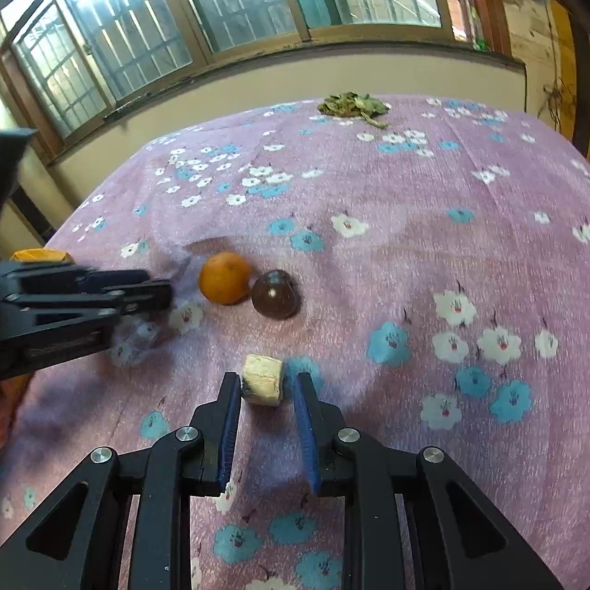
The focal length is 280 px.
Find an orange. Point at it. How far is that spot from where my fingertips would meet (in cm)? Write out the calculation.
Where the fingertips would meet: pixel (265, 385), depth ~ 12.9 cm
Orange: pixel (225, 273), depth ~ 15.9 cm
Forward = object depth - fingertip depth = 15.9 - 12.9 = 3.0 cm
Right of the fingertips ~ -2.2 cm
Down from the fingertips ~ -5.6 cm
Total distance = sqrt(forward**2 + right**2 + down**2) = sqrt(3.0**2 + (-2.2)**2 + (-5.6)**2) = 6.7 cm
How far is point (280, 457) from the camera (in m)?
0.114
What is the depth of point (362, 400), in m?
0.118
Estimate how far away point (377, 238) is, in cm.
17.3
